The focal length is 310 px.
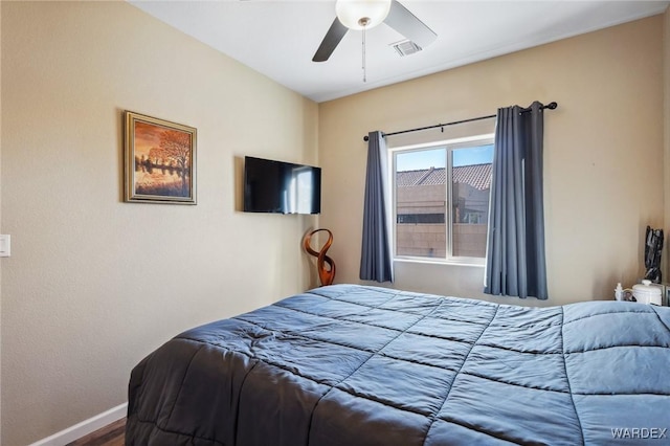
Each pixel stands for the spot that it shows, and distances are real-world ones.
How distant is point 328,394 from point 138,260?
184 cm

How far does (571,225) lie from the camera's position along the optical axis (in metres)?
2.48

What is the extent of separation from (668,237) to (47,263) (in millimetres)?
3915

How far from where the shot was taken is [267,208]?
3.05m

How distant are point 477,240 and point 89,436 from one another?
3275mm

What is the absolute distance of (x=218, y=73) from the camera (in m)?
2.73

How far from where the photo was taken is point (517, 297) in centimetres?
266

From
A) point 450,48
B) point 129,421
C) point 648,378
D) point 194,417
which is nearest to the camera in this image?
point 648,378

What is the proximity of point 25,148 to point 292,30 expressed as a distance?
1891mm

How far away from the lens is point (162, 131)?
90.4 inches

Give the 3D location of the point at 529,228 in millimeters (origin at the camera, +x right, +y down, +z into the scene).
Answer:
(1600, 47, 2564)

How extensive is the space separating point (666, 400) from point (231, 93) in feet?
10.5

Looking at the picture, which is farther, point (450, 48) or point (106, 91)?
point (450, 48)

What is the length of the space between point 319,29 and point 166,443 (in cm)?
270

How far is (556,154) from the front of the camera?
253 cm

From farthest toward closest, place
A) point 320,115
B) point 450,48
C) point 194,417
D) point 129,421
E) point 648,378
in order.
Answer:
point 320,115 → point 450,48 → point 129,421 → point 194,417 → point 648,378

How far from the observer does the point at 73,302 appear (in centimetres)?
188

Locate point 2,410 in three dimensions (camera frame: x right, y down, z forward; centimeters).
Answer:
(-174, 98, 163)

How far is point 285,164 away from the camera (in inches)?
128

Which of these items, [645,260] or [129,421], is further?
[645,260]

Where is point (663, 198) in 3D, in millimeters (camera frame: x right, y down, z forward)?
(2289, -172, 2170)

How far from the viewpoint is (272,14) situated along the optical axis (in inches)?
88.0
